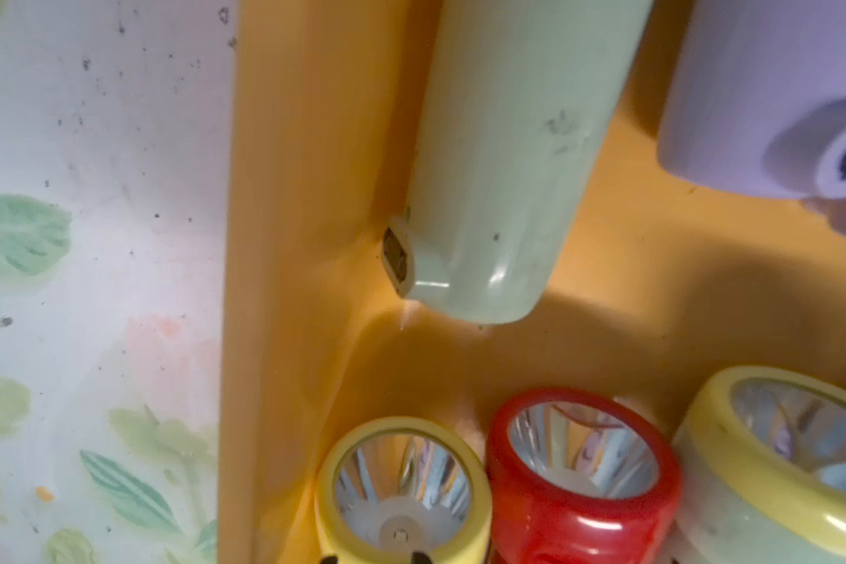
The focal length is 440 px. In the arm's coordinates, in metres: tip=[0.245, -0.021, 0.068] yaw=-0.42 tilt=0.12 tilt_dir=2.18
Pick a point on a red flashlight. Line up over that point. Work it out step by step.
Red flashlight: pixel (583, 466)
Going straight down, the gripper lands at: (373, 556)
Error right in the image ≈ 0.052 m
Error up in the image ≈ 0.004 m
Image right, in the arm's axes = (cos(yaw), sin(yaw)) = (cos(-0.42), sin(-0.42)) = (0.913, -0.408)
Image up, in the arm's axes = (-sin(yaw), cos(yaw)) = (0.408, 0.913)
Move = error right · image right + error up · image up = 0.052 · (0.913, -0.408) + 0.004 · (0.408, 0.913) = (0.049, -0.018) m
New position = tip + move = (0.245, -0.021) + (0.049, -0.018) = (0.294, -0.039) m
Distance to move = √(0.049² + (-0.018)²) = 0.052 m
Lined up already (within 0.02 m)? 0.052 ≥ 0.02, so no
